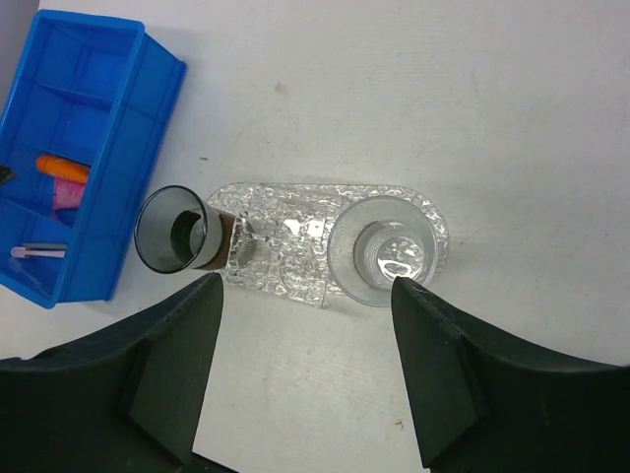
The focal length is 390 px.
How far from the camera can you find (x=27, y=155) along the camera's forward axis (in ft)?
1.762

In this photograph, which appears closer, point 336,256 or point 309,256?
point 336,256

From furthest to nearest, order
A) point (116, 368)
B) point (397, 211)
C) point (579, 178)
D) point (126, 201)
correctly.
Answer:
point (126, 201), point (579, 178), point (397, 211), point (116, 368)

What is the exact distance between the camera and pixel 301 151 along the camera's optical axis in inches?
17.41

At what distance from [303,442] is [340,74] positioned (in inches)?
15.84

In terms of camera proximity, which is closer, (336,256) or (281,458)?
(336,256)

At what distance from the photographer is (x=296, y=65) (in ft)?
1.501

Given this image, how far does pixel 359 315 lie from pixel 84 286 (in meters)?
0.335

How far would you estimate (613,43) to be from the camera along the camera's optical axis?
1.136ft

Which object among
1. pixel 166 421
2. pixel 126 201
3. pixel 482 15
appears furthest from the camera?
pixel 126 201

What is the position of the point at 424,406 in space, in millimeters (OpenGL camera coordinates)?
(31, -48, -107)

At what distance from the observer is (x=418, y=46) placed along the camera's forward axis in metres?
0.408

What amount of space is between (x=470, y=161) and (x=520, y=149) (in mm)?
45

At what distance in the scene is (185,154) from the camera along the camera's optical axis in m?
0.499

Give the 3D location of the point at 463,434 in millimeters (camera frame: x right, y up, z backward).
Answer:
(32, -42, -81)

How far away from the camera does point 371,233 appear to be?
34.7 centimetres

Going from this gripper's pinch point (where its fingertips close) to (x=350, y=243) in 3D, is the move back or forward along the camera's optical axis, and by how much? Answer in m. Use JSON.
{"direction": "forward", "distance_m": 0.179}

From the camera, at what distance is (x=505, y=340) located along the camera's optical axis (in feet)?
0.277

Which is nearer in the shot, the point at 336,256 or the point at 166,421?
the point at 166,421

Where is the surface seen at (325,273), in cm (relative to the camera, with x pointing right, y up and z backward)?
(1.3, -4.0, -40.9)

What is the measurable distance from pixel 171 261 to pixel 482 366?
35.4 centimetres

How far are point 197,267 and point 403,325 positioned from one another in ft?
0.909

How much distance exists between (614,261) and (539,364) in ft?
1.118

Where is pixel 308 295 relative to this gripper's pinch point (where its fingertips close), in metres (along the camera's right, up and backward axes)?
(-0.002, -0.045, -0.264)

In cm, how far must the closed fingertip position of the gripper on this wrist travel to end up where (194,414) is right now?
5.9

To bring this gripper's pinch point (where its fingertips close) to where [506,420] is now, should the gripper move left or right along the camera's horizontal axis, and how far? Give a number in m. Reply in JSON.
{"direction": "right", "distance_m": 0.035}

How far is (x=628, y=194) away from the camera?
329 mm
